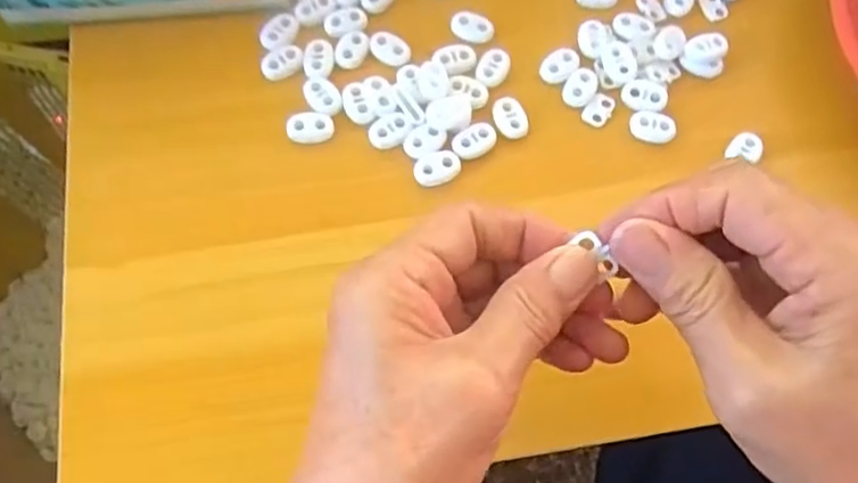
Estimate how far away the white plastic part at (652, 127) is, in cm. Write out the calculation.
Opposite edges: (628, 124), (676, 131)
True span ≈ 2.4 cm
Span in pixels = sqrt((676 - 628)^2 + (131 - 124)^2) = 49 px
Focal length ≈ 700 px
Distance = focal length * true span / span in pixels = 700 * 2.4 / 49 = 34.3 cm
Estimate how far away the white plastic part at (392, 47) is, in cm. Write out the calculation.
Opposite edges: (369, 49), (410, 49)
True span ≈ 2.1 cm
Span in pixels = 410 - 369 = 41 px
Distance = focal length * true span / span in pixels = 700 * 2.1 / 41 = 35.9 cm
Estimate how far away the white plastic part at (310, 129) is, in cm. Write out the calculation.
Opposite edges: (285, 127), (334, 127)
True span ≈ 2.4 cm
Span in pixels = 334 - 285 = 49 px
Distance = focal length * true span / span in pixels = 700 * 2.4 / 49 = 34.3 cm
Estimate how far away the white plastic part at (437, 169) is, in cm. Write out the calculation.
Opposite edges: (412, 168), (461, 168)
True span ≈ 2.3 cm
Span in pixels = 461 - 412 = 49 px
Distance = focal length * true span / span in pixels = 700 * 2.3 / 49 = 32.9 cm
